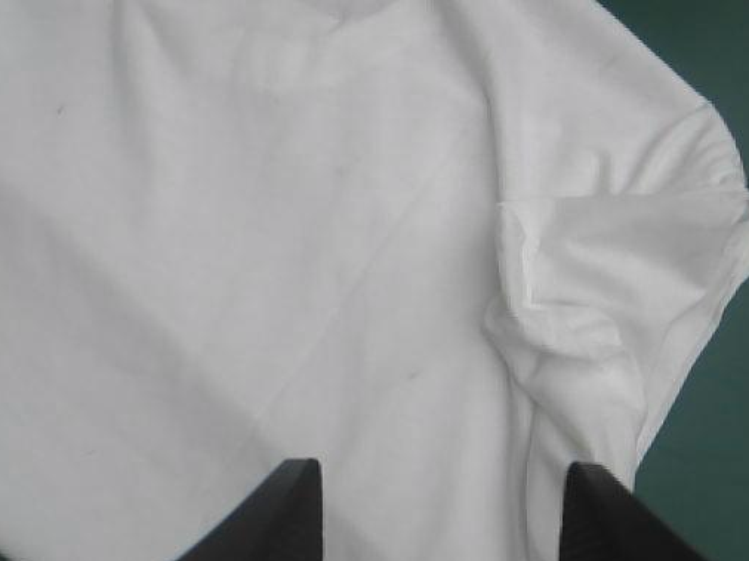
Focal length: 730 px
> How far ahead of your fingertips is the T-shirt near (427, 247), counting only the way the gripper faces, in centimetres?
Approximately 21.0 cm
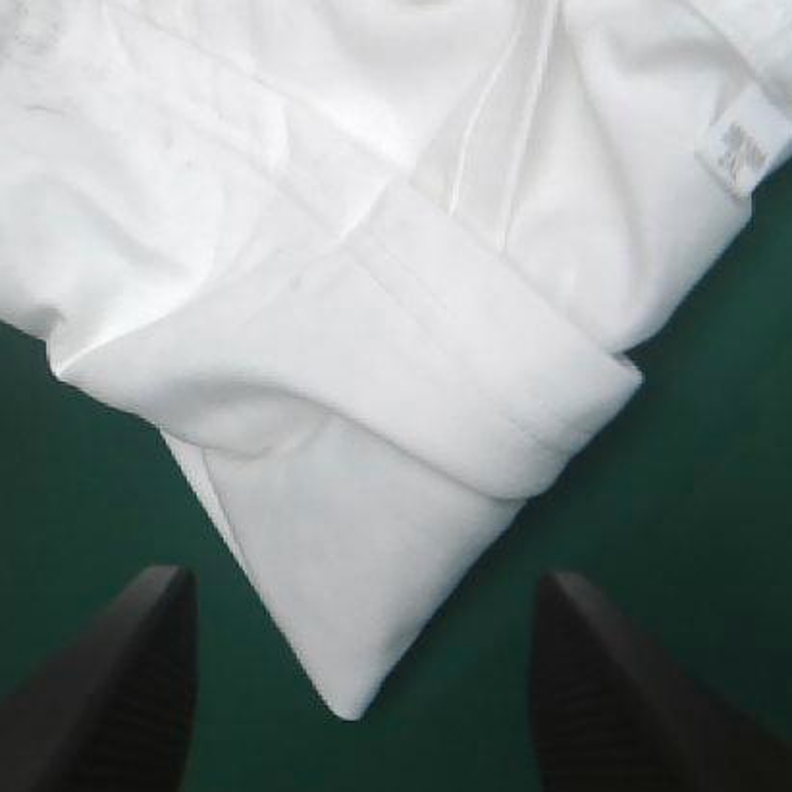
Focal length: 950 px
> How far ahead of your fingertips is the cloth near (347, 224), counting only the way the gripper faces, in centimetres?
Approximately 12.5 cm
